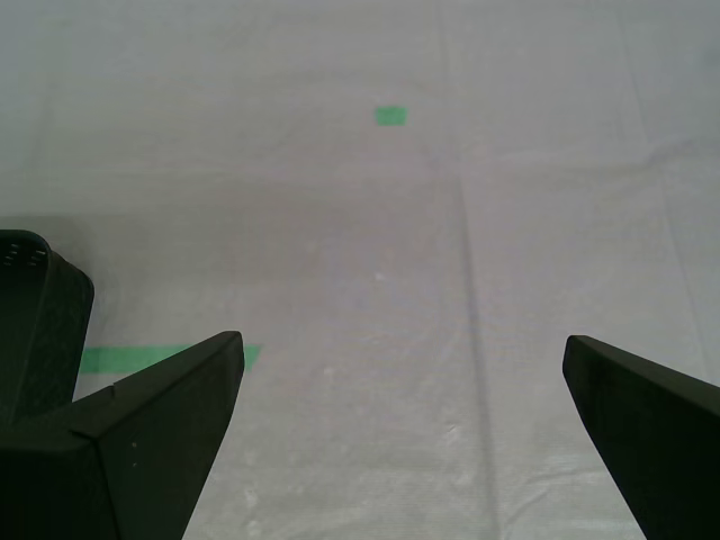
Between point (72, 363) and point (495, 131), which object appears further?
point (495, 131)

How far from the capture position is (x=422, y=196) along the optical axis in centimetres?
36.1

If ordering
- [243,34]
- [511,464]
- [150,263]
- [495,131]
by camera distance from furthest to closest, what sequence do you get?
[243,34]
[495,131]
[150,263]
[511,464]

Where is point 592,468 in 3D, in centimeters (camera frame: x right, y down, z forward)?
(15.5, 13.5, 29.7)

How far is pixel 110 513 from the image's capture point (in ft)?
0.197

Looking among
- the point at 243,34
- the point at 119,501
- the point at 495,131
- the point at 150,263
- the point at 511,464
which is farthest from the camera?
the point at 243,34

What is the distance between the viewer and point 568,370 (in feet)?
0.347

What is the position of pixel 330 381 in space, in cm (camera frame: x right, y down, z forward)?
(-2.7, 7.8, 31.2)

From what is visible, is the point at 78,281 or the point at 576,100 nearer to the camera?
the point at 78,281

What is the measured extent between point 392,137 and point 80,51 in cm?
30.9

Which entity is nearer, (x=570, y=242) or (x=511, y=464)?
(x=511, y=464)

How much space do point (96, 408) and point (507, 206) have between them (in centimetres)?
34.2

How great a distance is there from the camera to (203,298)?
0.331 m

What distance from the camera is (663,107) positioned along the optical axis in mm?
393

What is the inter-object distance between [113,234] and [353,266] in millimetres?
196

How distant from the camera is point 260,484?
29.0cm

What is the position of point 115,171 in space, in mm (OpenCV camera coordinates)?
(-214, -86, 365)

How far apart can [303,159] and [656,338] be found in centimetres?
31.5

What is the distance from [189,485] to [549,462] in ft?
0.930

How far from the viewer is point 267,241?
1.137 ft

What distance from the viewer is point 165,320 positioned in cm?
32.6

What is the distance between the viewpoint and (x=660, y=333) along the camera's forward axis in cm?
32.9

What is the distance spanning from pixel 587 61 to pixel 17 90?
0.529 m
